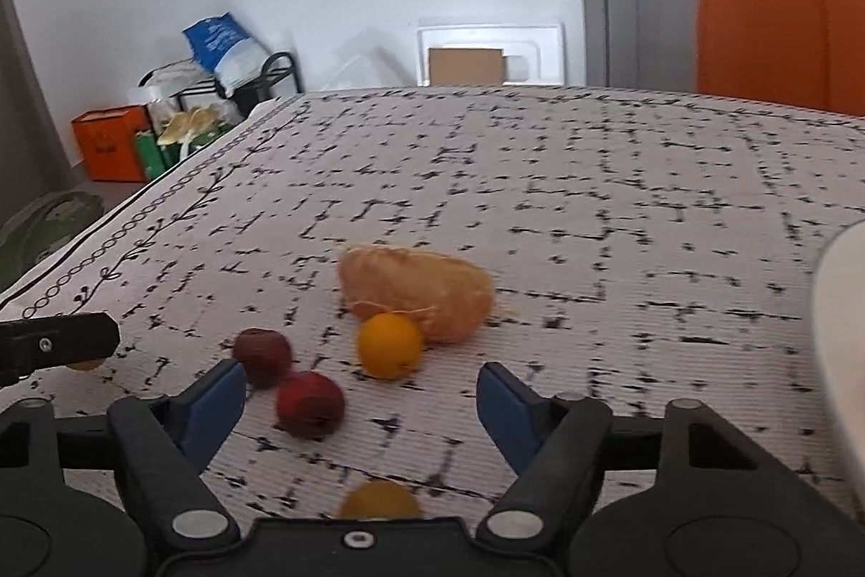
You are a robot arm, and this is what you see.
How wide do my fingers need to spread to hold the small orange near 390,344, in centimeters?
About 2.6 cm.
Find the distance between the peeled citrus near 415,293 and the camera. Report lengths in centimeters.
Roughly 20.6 cm from the viewpoint.
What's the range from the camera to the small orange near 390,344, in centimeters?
Depth: 19.5 cm.
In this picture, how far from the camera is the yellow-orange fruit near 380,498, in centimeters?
13.9 cm.
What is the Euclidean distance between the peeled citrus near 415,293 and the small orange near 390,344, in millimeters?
I get 23 mm.
